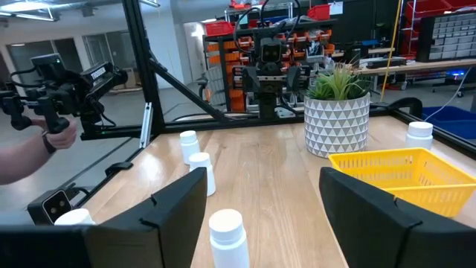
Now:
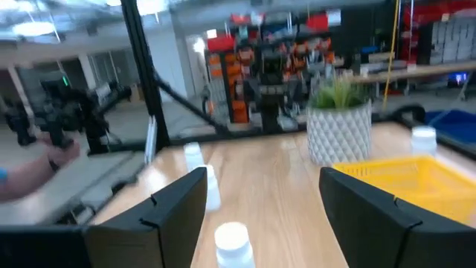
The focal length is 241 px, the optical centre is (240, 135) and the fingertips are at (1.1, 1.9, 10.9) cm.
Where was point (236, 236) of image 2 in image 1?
[230, 223]
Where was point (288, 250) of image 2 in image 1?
[281, 236]
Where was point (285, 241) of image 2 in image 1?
[278, 227]
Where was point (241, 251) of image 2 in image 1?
[235, 237]
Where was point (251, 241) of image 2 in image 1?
[245, 227]
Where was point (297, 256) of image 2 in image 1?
[291, 242]
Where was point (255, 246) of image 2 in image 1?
[249, 231]
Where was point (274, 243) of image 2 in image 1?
[267, 229]
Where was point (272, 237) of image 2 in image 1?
[266, 223]
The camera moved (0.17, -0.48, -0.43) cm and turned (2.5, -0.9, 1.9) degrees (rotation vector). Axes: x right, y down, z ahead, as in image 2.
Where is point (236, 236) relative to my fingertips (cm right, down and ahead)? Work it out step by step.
Match in image 1: (230, 223)
Lens distortion: small
Without the rotation = (230, 223) rotated by (-2.5, 0.9, -1.9) degrees = (237, 235)
Disparity in x = 237 - 236 = 1 px, too small to triangulate
Depth ~ 23.9 cm
Right of the camera = (x - centre x) * depth / focal length = (236 - 240) * 23.9 / 241 = -0.4 cm
Down from the camera = (y - centre y) * depth / focal length = (236 - 135) * 23.9 / 241 = 10.0 cm
Offset = (right, down, depth) - fingertips = (-0.4, 10.0, 23.9) - (1.1, 1.9, 10.9) = (-1.5, 8.1, 13.0) cm
If I closed now, would that point be between the fingertips? no
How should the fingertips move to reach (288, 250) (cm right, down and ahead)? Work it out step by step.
Match in image 1: (281, 236)
Lens distortion: small
Without the rotation = (281, 236) rotated by (-2.5, 0.9, -1.9) degrees = (289, 247)
Disparity in y = 247 - 250 = -3 px, too small to triangulate
Depth ~ 31.4 cm
Right of the camera ~ 6.3 cm
Down from the camera ~ 15.2 cm
Offset = (right, down, depth) - fingertips = (6.3, 15.2, 31.4) - (1.1, 1.9, 10.9) = (5.2, 13.3, 20.5) cm
If I closed now, would that point be between the fingertips? no
